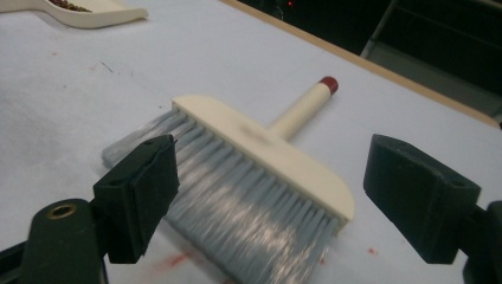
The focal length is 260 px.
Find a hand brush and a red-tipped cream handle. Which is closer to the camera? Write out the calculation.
Hand brush: pixel (262, 205), depth ≈ 16.3 cm
Red-tipped cream handle: pixel (287, 126), depth ≈ 22.5 cm
Depths: 16.3 < 22.5
Closer to the camera: hand brush
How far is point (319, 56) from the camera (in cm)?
39.3
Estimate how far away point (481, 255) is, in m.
0.060
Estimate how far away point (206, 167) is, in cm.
17.6
